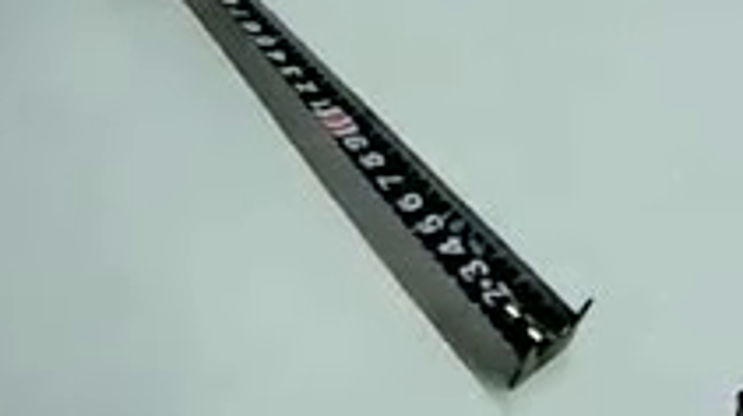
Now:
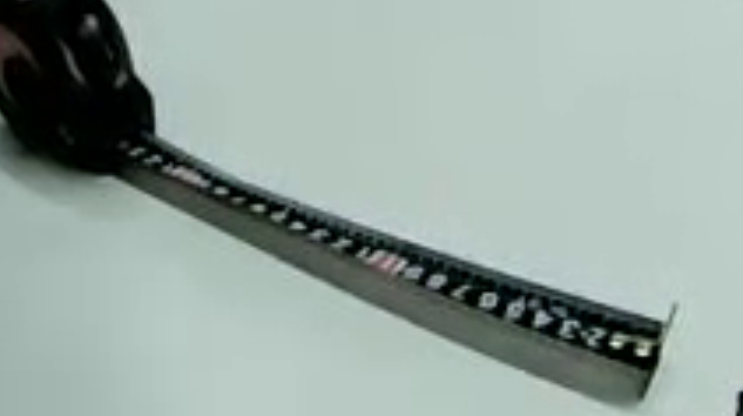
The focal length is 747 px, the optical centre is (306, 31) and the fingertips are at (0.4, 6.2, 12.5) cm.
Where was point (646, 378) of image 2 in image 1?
[520, 365]
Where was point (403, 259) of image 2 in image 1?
[355, 124]
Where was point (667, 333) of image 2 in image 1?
[576, 325]
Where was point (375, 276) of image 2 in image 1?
[319, 133]
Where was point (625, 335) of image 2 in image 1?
[526, 306]
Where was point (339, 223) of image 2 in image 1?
[317, 66]
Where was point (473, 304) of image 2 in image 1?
[392, 201]
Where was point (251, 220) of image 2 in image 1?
[242, 36]
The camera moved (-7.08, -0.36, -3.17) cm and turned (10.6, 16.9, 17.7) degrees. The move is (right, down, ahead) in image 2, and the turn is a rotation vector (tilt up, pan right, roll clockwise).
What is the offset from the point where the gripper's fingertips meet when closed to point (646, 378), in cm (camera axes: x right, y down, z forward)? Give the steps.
Match in image 1: (520, 365)
Lens distortion: too large to triangulate
Depth ≈ 19.8 cm
Right of the camera ≈ 10.6 cm
Down from the camera ≈ 10.8 cm
Offset = (right, down, depth) - fingertips = (10.6, 10.8, 19.8) - (0.4, 6.2, 12.5) = (10.2, 4.6, 7.3) cm
Between the fingers? no
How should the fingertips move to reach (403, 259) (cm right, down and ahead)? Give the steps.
Match in image 1: (355, 124)
Lens distortion: small
Without the rotation = (355, 124) rotated by (-10.6, -16.9, -17.7) degrees = (182, 286)
Shift in x = 182 - 403 = -221 px
Pixels from centre = 182 - 306 = -124 px
Depth = (focal length · move right - pixels from centre · move ahead) / shift = (747 · (-7.08) - (-124) · (-3.17)) / (-221) = (-5288.76 - 393.08) / (-221) = -5681.84 / (-221) = 25.7 cm
Right of the camera ≈ 3.5 cm
Down from the camera ≈ 8.1 cm
Offset = (right, down, depth) - fingertips = (3.5, 8.1, 25.7) - (0.4, 6.2, 12.5) = (3.1, 1.9, 13.2) cm
Between the fingers? no
